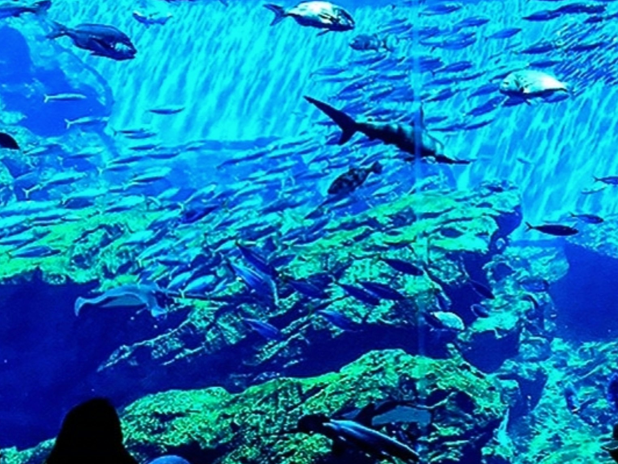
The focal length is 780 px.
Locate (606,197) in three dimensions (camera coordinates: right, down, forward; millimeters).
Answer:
(17360, -1908, 45890)

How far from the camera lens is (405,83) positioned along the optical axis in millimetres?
17728

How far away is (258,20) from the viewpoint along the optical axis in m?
39.5

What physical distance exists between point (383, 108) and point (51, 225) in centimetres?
816

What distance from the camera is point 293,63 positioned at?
143 ft

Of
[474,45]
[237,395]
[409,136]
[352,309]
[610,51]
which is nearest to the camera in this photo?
[409,136]

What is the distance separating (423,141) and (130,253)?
11.4 m

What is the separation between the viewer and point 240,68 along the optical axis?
1728 inches

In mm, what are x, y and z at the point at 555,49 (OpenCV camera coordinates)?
(5100, -3715, 16472)

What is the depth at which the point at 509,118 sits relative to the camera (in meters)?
44.7

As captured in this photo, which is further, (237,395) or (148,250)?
(148,250)

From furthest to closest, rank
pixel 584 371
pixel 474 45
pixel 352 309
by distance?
1. pixel 474 45
2. pixel 584 371
3. pixel 352 309

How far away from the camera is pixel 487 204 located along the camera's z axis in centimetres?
1704

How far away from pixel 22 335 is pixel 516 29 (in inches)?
444

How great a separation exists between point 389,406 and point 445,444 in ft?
6.94

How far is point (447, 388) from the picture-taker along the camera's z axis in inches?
376

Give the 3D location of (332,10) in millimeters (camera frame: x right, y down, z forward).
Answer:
(217, -1988, 7265)

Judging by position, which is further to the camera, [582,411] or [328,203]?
[582,411]

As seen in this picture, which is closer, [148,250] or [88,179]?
[148,250]

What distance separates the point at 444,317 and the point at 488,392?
1928 mm

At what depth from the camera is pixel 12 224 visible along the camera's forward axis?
17749 mm

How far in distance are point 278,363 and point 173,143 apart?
1341 inches

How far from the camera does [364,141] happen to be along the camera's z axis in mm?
18011
